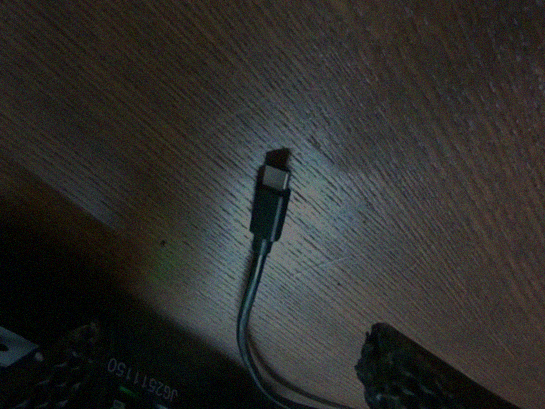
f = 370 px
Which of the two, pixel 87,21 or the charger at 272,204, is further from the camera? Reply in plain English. The farther one is the charger at 272,204.
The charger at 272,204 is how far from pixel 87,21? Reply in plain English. About 70 millimeters.
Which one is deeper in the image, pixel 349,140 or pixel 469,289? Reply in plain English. Pixel 469,289 is further away.
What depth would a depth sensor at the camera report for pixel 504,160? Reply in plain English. Its depth is about 113 millimeters.
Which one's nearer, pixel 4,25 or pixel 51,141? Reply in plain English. Pixel 4,25 is closer to the camera.
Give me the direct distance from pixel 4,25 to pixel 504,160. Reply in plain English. Estimated: 141 millimeters.
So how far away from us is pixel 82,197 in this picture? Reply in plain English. 121 millimeters from the camera.
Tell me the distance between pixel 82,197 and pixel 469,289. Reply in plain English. roughly 148 millimeters
